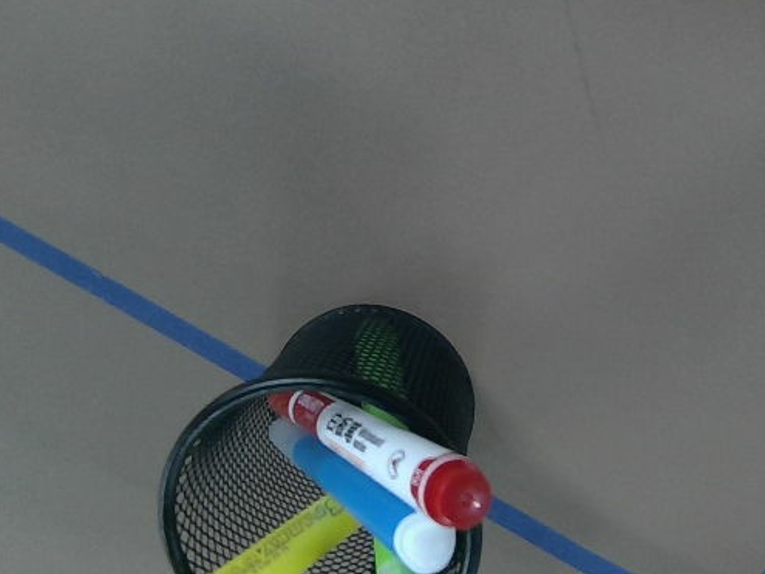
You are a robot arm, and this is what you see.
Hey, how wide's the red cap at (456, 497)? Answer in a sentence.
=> Measured across, the red cap at (456, 497) comes to 1.6 cm.
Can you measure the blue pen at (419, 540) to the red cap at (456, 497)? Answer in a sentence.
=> The red cap at (456, 497) lies at a distance from the blue pen at (419, 540) of about 1.9 cm.
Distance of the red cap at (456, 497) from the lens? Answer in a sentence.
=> Along the camera's viewing axis, the red cap at (456, 497) is 14.9 cm out.
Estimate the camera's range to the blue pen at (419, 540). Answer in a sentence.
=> The distance from the camera to the blue pen at (419, 540) is 16.1 cm.
